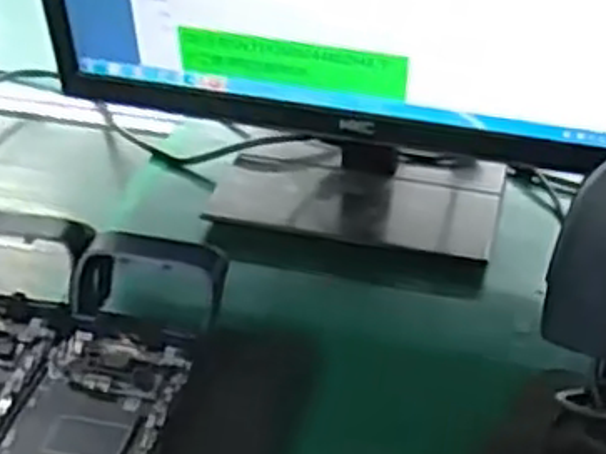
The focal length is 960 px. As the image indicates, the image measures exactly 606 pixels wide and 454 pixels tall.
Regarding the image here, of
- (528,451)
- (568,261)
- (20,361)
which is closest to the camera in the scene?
(568,261)

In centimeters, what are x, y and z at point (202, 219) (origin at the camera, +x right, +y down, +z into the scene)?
(-7.3, -0.5, 72.0)

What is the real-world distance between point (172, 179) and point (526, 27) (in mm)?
310

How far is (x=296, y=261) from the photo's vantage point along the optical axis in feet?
2.524

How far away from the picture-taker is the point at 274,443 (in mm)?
518

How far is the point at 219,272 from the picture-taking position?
575mm

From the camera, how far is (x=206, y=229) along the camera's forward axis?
72.1 cm

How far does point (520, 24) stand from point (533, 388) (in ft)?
0.738

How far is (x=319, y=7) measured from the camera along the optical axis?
0.646 metres

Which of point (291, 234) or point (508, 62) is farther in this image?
point (291, 234)

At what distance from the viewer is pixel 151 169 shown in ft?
2.579

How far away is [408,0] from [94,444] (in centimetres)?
33.3

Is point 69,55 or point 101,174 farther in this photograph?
point 101,174

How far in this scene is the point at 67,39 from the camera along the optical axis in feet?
2.309

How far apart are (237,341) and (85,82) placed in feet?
0.875

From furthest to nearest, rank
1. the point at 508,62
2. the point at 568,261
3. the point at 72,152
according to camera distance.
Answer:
the point at 72,152 → the point at 508,62 → the point at 568,261

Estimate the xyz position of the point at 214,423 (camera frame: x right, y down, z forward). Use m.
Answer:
(-0.048, 0.106, 0.517)

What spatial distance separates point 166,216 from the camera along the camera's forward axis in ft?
2.370

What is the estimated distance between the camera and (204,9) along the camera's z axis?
0.667 m

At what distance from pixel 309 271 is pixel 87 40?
237 millimetres

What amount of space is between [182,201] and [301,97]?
0.441ft

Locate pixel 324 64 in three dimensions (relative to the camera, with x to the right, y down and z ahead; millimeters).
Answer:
(15, -108, 658)

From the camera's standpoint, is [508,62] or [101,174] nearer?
[508,62]
